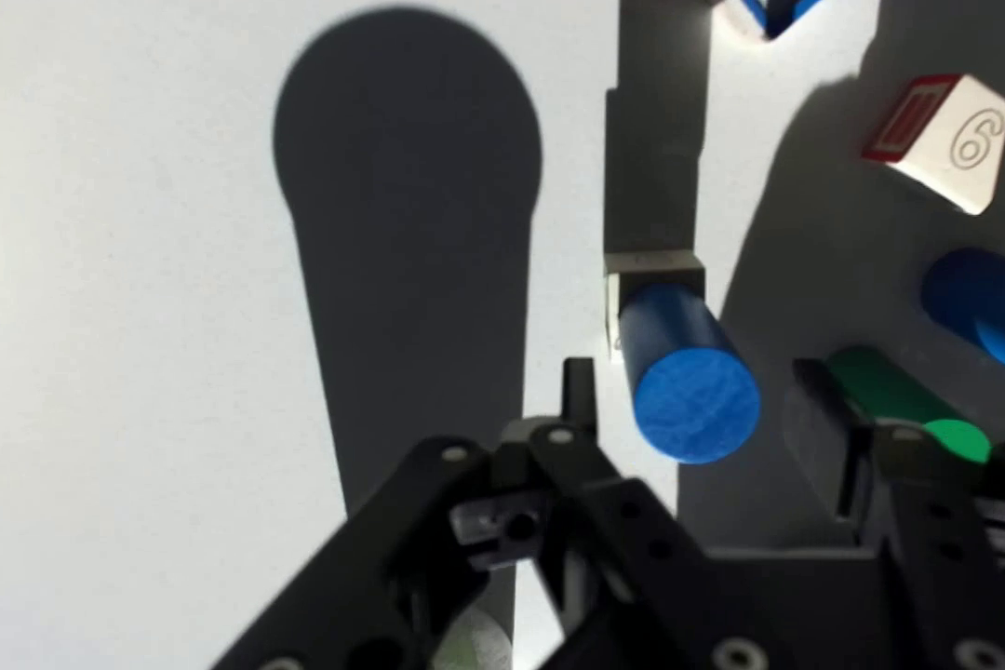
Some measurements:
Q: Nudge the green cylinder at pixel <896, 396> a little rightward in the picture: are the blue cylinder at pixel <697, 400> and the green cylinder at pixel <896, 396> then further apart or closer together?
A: Further apart
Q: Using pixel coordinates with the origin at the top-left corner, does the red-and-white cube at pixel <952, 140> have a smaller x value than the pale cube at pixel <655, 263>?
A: No
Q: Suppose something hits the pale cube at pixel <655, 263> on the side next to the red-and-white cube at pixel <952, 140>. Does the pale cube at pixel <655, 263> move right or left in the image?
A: Left
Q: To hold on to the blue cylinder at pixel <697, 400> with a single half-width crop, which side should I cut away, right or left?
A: Left
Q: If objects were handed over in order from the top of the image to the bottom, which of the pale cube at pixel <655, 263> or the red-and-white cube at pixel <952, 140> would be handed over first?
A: The red-and-white cube
